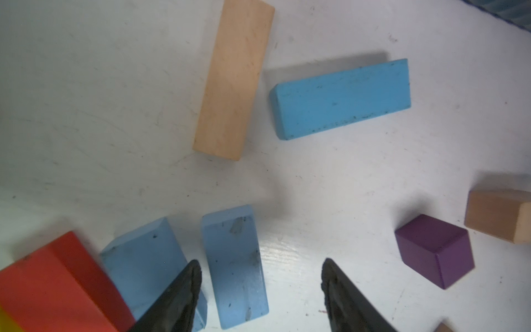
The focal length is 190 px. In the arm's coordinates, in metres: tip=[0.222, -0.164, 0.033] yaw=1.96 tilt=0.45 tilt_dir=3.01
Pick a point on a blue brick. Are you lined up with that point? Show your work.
Blue brick: pixel (234, 267)
Spot straight below the gripper: (257, 255)
Error right in the image ≈ -0.013 m
Error up in the image ≈ -0.005 m
Image right, in the arm's axes = (cos(yaw), sin(yaw)) = (cos(1.96), sin(1.96)) = (-0.379, 0.925)
Image up, in the arm's axes = (-sin(yaw), cos(yaw)) = (-0.925, -0.379)
Move = error right × image right + error up × image up = -0.013 × (-0.379, 0.925) + (-0.005) × (-0.925, -0.379) = (0.010, -0.010) m
New position = tip + move = (0.222, -0.164) + (0.010, -0.010) = (0.232, -0.174) m
Length of the move = √(0.010² + (-0.010)²) = 0.014 m
Lined up (within 0.02 m)? 0.014 < 0.02, so yes
